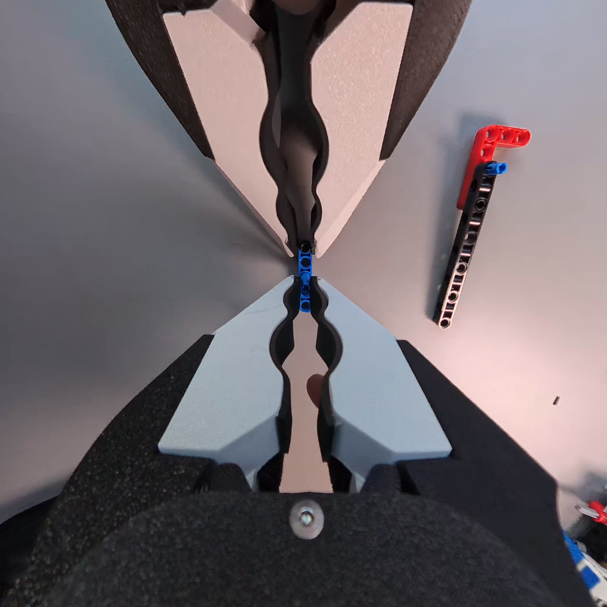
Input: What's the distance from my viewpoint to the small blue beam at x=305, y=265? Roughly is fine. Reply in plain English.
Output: The estimated depth of the small blue beam at x=305, y=265 from the camera is 16 centimeters.
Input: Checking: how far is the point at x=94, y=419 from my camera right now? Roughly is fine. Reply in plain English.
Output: Judging by eye, the point at x=94, y=419 is 19 centimeters from the camera.
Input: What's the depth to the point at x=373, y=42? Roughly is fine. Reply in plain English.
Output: The distance between the camera and the point at x=373, y=42 comes out to 8 centimeters.
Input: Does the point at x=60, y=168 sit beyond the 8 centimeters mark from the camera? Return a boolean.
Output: true
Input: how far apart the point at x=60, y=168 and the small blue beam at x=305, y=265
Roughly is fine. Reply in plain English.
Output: Between the point at x=60, y=168 and the small blue beam at x=305, y=265, the distance is 13 centimeters.
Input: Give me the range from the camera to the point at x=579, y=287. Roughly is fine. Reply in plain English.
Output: Judging by eye, the point at x=579, y=287 is 17 centimeters from the camera.
